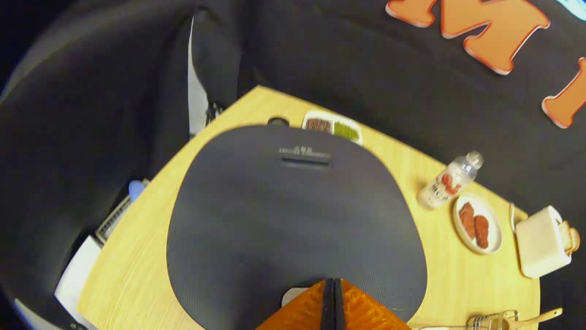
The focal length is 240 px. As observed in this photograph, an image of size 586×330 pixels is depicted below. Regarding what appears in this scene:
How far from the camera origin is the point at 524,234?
438 millimetres

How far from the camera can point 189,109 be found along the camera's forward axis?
1055mm

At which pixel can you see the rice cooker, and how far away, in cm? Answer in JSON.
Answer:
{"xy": [297, 216], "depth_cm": 19.5}

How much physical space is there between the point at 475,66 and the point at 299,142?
51.3 centimetres

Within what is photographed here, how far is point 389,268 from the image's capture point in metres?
0.168

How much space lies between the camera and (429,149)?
63.6 centimetres

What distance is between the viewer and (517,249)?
445 mm

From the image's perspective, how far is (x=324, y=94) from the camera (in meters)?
0.689

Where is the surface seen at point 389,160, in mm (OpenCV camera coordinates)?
(258, -17, 593)

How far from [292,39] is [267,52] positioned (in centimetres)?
11.5

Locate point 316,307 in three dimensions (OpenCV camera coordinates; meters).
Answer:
(0.010, 0.083, 0.099)

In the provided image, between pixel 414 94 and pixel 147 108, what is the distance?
914 mm

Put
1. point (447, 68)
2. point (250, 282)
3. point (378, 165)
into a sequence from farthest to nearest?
1. point (447, 68)
2. point (378, 165)
3. point (250, 282)

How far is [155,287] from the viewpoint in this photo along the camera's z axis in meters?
0.270

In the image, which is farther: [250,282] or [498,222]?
[498,222]

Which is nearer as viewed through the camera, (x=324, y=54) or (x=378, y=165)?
(x=378, y=165)

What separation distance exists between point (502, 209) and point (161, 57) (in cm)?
135.1

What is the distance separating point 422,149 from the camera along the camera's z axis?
0.651 metres
